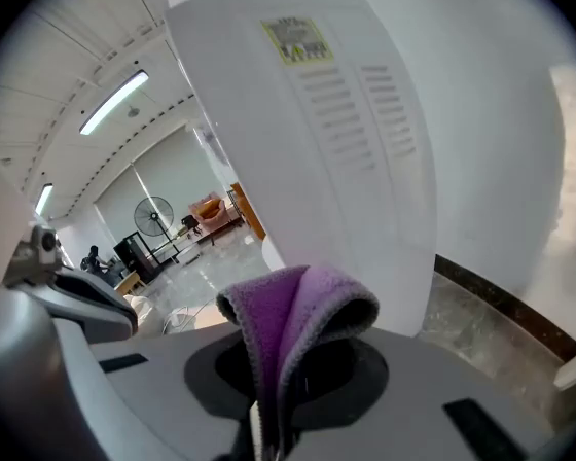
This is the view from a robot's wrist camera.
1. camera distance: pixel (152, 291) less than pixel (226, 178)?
yes
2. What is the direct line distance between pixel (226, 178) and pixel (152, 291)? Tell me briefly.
Around 2.57 m, point to point.
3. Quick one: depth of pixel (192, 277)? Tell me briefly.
Maybe 1.76 m.
